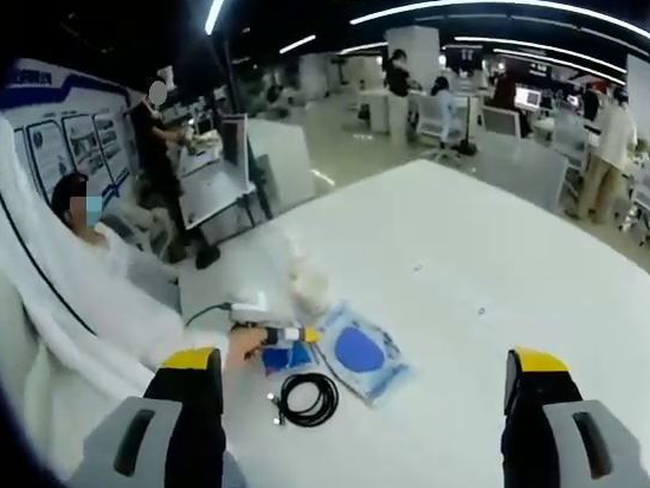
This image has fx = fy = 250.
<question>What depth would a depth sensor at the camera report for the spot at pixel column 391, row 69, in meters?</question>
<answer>approximately 2.92 m</answer>
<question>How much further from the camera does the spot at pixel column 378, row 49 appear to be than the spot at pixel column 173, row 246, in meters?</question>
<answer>approximately 1.65 m</answer>
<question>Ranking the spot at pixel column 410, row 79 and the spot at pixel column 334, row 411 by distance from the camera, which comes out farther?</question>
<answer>the spot at pixel column 410, row 79</answer>
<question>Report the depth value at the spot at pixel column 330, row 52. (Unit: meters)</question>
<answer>approximately 3.88 m</answer>
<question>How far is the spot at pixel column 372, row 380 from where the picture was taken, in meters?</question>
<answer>approximately 0.39 m</answer>
